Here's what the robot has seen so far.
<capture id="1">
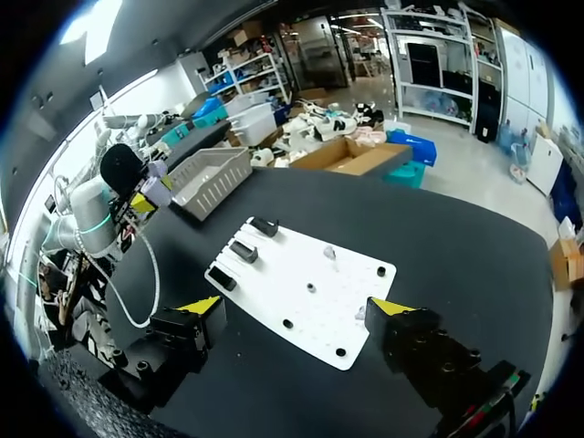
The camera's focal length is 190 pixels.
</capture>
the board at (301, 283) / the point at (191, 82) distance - 207.2in
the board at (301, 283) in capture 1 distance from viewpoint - 10.7in
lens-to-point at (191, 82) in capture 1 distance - 123.3in
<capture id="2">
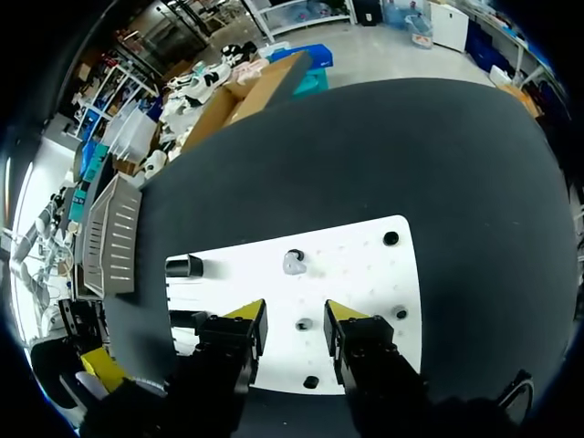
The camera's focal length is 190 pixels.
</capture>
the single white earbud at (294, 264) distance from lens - 5.3in
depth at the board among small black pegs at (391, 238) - 5.4in
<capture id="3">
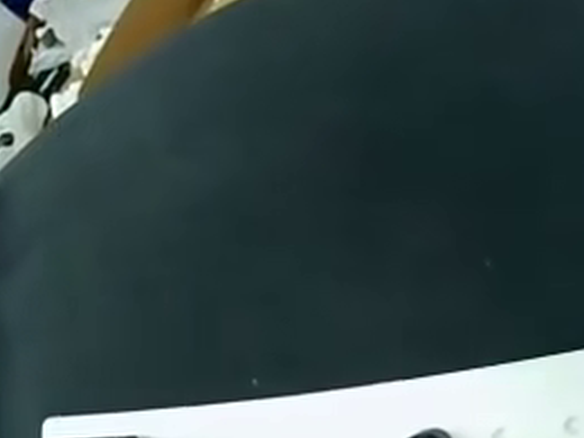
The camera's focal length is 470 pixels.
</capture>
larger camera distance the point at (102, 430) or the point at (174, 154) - the point at (174, 154)
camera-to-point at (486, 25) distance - 6.1in
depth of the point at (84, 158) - 10.1in
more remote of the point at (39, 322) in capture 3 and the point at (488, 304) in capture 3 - the point at (39, 322) in capture 3
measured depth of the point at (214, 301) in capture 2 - 7.4in
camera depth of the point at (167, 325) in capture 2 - 8.6in
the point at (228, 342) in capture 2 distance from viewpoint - 2.8in
